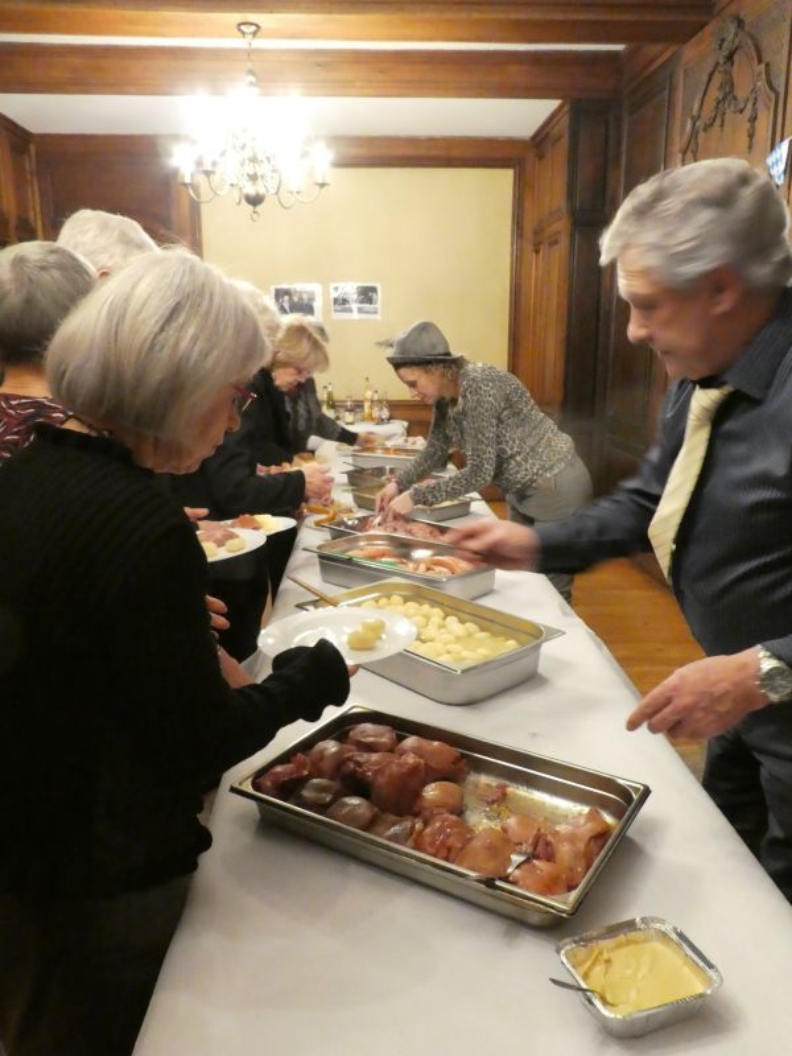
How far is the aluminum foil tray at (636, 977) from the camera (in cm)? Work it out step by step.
Edges: (589, 932), (678, 1020)
Real span across the line of sight ~ 11.9 cm
Span in the image = sqrt((678 - 589)**2 + (1020 - 932)**2) = 125 px
Focal length ~ 810 px
Depth = focal length * real span / span in the image = 810 * 11.9 / 125 = 77.1 cm
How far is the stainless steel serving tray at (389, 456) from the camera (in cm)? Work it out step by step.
Edges: (349, 455), (421, 451)
Real span across the line of sight ~ 35.0 cm
Span in the image = sqrt((421 - 349)**2 + (455 - 451)**2) = 72 px
Depth = focal length * real span / span in the image = 810 * 35.0 / 72 = 393.8 cm
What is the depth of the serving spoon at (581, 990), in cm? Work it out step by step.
Edges: (548, 979), (614, 1004)
Real span across the line of sight ~ 6.7 cm
Span in the image = sqrt((614 - 548)**2 + (1004 - 979)**2) = 71 px
Depth = focal length * real span / span in the image = 810 * 6.7 / 71 = 76.4 cm
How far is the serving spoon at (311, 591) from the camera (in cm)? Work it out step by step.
Edges: (287, 578), (337, 606)
Real span across the line of sight ~ 12.4 cm
Span in the image = sqrt((337 - 287)**2 + (606 - 578)**2) = 57 px
Depth = focal length * real span / span in the image = 810 * 12.4 / 57 = 176.2 cm
